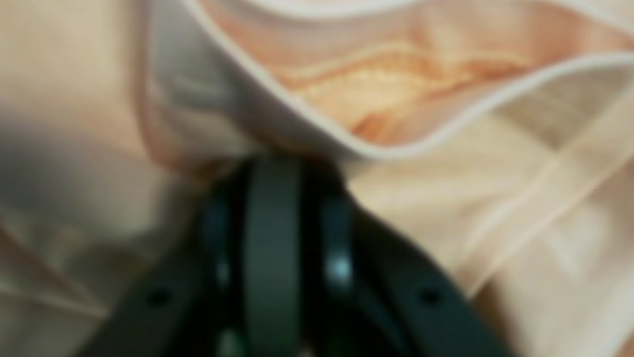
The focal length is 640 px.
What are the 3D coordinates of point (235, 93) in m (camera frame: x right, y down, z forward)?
(-0.013, -0.013, 0.103)

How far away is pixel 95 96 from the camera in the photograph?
0.106 metres

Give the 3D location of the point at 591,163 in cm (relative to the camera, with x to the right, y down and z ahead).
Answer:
(5.3, -0.2, 12.5)

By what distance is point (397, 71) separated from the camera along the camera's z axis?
11.6cm

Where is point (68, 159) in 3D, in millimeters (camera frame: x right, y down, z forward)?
(-41, -3, 104)

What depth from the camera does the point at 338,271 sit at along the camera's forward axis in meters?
0.086

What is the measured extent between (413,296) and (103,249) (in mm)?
60

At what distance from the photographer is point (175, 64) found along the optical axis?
102mm

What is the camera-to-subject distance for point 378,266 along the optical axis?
8.6cm

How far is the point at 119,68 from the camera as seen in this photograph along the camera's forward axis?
10.6 centimetres

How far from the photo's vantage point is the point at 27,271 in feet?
0.387

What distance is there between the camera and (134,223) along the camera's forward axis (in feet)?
0.356

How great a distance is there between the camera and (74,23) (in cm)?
10.4
